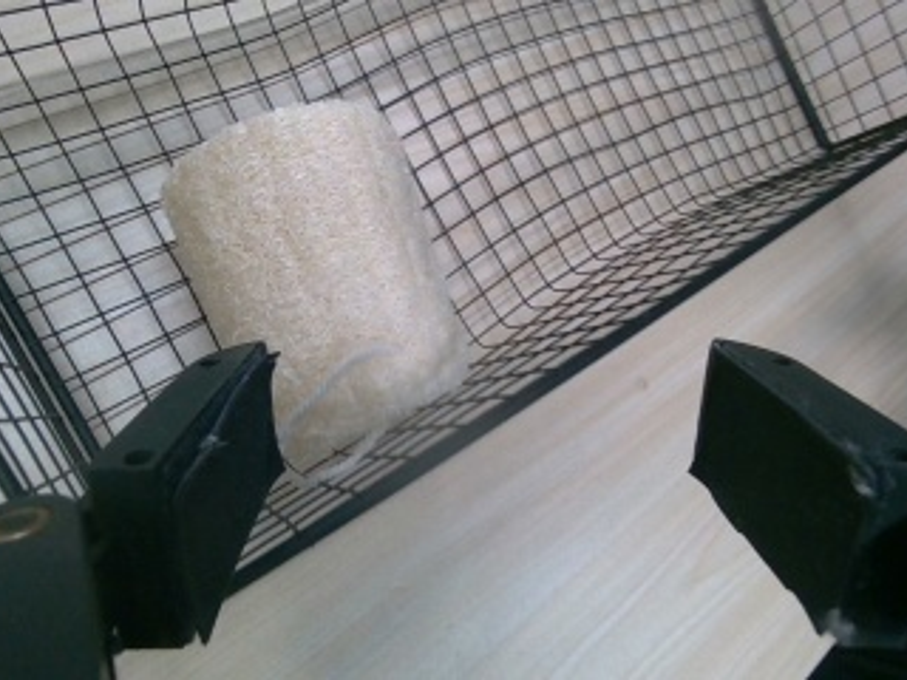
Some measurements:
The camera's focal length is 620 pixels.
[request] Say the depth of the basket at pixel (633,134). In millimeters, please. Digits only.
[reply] 265
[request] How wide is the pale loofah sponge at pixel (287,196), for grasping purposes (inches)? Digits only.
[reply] 2.2
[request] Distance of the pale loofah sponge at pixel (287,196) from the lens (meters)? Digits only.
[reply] 0.139
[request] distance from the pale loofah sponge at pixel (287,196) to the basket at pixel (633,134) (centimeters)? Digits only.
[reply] 18.3
